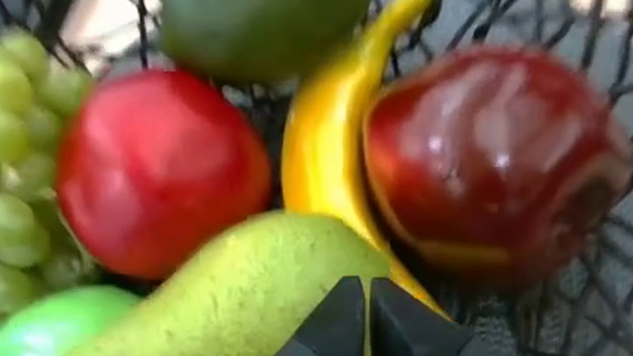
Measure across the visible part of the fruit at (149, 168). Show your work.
Actual size: about 7.1 cm
Edges: (69, 224), (236, 109)
Size in pixels = sqrt((236 - 69)^2 + (224 - 109)^2) = 203 px
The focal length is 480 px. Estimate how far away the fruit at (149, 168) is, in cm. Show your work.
Depth = focal length * actual size / size in pixels = 480 * 7.1 / 203 = 16.8 cm
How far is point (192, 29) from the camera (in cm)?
16.3
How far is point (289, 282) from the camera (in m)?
0.121
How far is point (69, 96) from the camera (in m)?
0.183
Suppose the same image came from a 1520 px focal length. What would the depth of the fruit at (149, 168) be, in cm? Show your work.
Depth = focal length * actual size / size in pixels = 1520 * 7.1 / 203 = 53.2 cm
